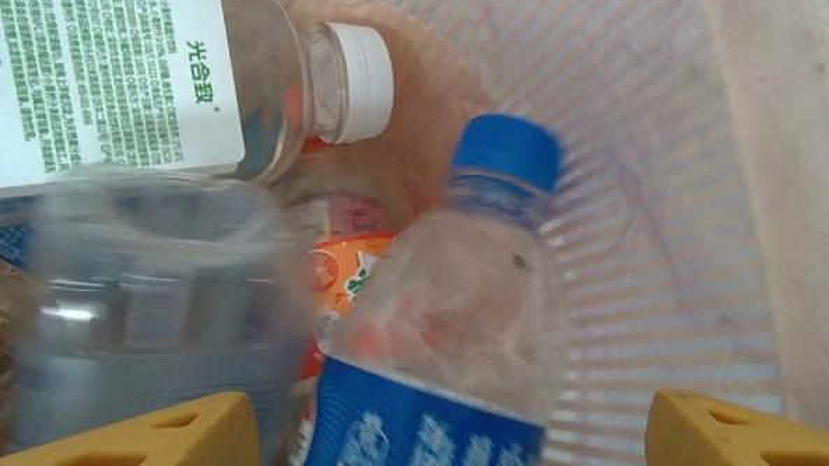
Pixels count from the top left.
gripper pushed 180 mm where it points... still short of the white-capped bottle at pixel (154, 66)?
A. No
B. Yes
A
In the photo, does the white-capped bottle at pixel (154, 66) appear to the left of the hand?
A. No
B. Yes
B
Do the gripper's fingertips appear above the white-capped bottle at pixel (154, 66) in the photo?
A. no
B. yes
A
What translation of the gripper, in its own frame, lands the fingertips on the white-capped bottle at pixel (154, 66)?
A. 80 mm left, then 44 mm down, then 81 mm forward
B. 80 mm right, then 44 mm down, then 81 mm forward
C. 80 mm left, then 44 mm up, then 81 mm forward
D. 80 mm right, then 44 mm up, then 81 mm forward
C
